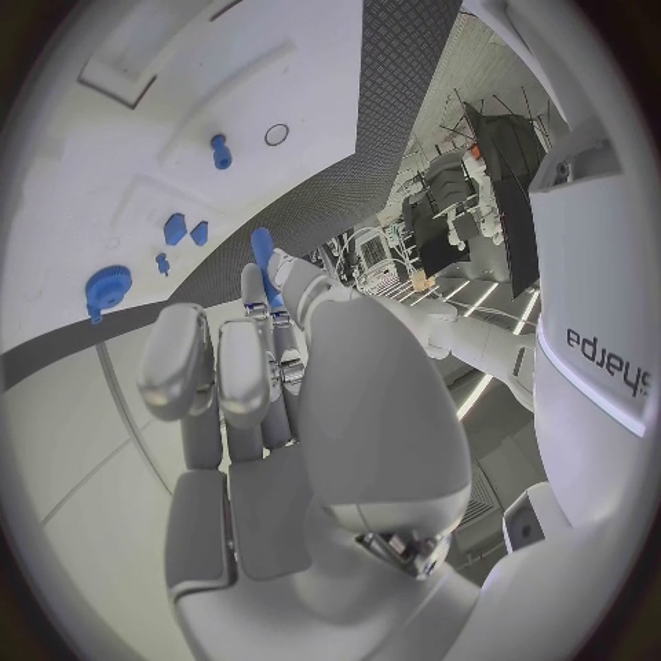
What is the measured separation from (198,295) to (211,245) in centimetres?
19.7

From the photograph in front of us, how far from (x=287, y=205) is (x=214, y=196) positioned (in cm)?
13.7

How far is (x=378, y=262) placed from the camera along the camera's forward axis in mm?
2607

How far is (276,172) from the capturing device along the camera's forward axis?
17.6 centimetres

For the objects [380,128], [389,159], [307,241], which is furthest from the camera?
[307,241]

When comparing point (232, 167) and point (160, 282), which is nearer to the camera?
point (232, 167)

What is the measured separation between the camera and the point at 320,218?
388 millimetres

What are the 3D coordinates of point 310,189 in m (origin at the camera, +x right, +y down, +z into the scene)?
(-0.022, -0.176, 0.258)

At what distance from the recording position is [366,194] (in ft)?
1.255

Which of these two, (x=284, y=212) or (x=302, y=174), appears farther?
(x=284, y=212)

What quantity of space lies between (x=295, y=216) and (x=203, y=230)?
18.7 cm

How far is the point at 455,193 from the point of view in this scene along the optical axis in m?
1.306

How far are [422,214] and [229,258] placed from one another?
2729 mm

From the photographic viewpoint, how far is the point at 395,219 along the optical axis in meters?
2.928

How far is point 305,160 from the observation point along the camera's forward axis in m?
0.182

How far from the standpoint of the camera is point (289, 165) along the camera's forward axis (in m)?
0.177

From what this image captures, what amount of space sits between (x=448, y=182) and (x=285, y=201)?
6.058ft

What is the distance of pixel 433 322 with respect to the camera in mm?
398

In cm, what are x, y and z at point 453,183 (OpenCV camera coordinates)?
(120.1, -108.9, 126.8)

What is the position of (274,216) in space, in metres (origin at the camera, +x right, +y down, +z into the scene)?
(-0.082, -0.149, 0.278)

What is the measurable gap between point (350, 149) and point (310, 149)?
0.230 ft

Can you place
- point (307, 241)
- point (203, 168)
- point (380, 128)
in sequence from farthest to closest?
point (307, 241)
point (380, 128)
point (203, 168)
